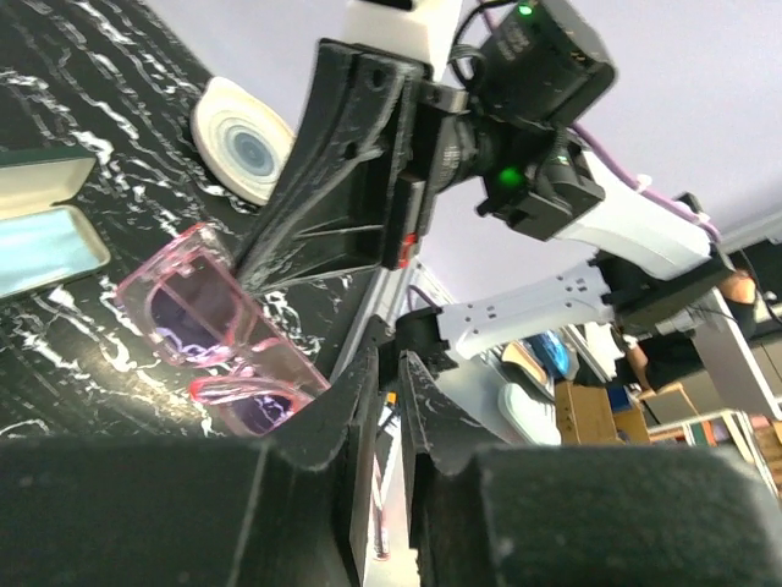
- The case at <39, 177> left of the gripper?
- yes
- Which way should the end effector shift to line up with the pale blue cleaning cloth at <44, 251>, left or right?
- Left.
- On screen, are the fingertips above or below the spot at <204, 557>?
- Above.
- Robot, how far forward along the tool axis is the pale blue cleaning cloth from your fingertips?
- Approximately 0.218 meters.
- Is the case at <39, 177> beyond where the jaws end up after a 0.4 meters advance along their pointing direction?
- no
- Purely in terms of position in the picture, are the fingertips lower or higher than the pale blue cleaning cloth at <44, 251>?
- Lower.
